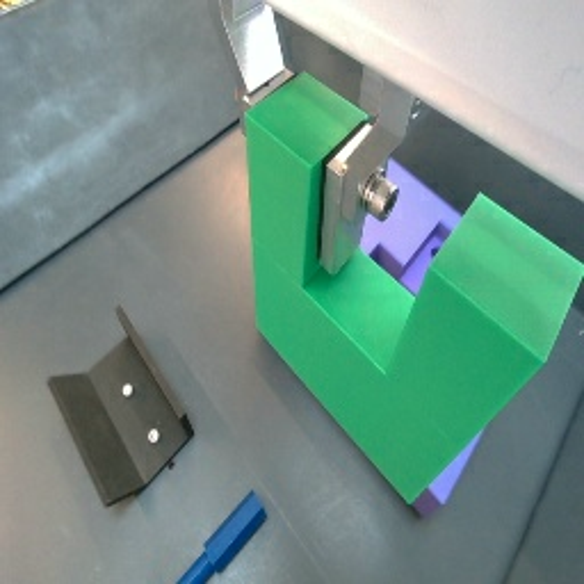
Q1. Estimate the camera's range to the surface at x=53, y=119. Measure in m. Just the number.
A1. 0.448

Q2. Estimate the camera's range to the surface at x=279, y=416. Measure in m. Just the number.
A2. 0.374

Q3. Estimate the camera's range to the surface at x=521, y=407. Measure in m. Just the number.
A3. 0.385

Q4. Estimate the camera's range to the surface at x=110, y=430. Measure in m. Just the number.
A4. 0.352

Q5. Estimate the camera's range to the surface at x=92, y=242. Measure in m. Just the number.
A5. 0.467

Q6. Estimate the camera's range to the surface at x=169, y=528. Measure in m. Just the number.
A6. 0.327

